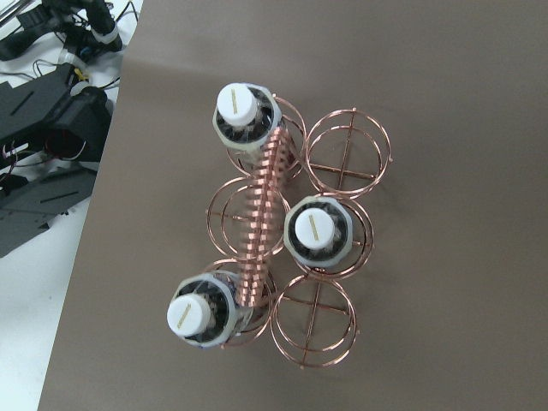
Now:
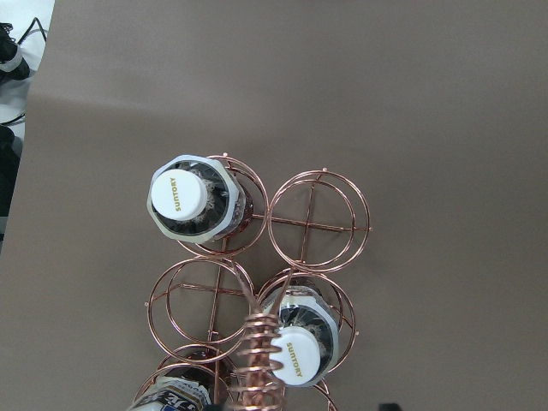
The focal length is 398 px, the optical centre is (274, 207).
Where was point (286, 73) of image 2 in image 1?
[332, 42]
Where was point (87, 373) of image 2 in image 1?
[154, 282]
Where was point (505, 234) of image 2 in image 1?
[526, 190]
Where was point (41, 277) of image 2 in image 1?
[123, 203]
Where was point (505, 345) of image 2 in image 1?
[520, 291]
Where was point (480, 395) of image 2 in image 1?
[493, 334]
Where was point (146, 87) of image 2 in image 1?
[215, 54]
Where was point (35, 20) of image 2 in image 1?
[129, 2]
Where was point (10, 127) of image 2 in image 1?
[105, 90]
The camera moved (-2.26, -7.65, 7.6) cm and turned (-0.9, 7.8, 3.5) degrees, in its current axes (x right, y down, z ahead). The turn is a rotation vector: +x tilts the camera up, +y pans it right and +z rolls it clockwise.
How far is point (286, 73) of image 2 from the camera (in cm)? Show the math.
In image 1: (332, 42)
Lens distortion: small
Corrected for the turn = (332, 42) rotated by (0.9, -7.8, -3.5) degrees = (267, 35)
Disparity in y = 35 − 73 = -38 px
Pixels from centre = 35 − 207 = -172 px
Depth = (focal length × move down − pixels from centre × move ahead) / disparity = (398 × (-7.65) − (-172) × 7.6) / (-38) = (-3044.7 − (-1307.2)) / (-38) = -1737.5 / (-38) = 45.7 cm
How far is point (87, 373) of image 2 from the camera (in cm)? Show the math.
In image 1: (154, 282)
Lens distortion: small
Corrected for the turn = (154, 282) rotated by (0.9, -7.8, -3.5) degrees = (97, 288)
Disparity in y = 288 − 373 = -85 px
Pixels from centre = 288 − 207 = 81 px
Depth = (focal length × move down − pixels from centre × move ahead) / disparity = (398 × (-7.65) − 81 × 7.6) / (-85) = (-3044.7 − 615.6) / (-85) = -3660.3 / (-85) = 43.1 cm
